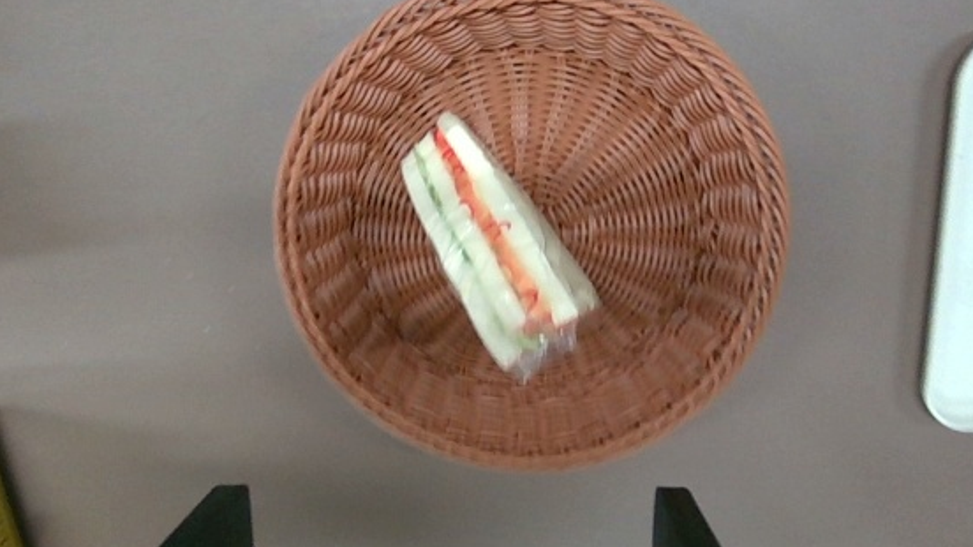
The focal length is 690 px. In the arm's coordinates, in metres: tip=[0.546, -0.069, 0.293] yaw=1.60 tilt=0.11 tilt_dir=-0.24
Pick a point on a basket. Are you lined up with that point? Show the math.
Basket: pixel (612, 108)
Going straight down, the gripper lands at: (492, 284)
Offset right in the picture ~ 0.068 m
Offset up in the picture ~ 0.081 m
Picture right, in the arm's axes = (cos(yaw), sin(yaw)) = (cos(1.60), sin(1.60)) = (-0.029, 1.000)
Picture up, in the arm's axes = (-sin(yaw), cos(yaw)) = (-1.000, -0.029)
Move = offset right * picture right + offset up * picture up = 0.068 * (-0.029, 1.000) + 0.081 * (-1.000, -0.029) = (-0.083, 0.066) m
New position = tip + move = (0.546, -0.069) + (-0.083, 0.066) = (0.463, -0.003) m
Distance to move = sqrt((-0.083)**2 + 0.066**2) = 0.106 m
Lined up (within 0.02 m)? 0.106 >= 0.02, so no
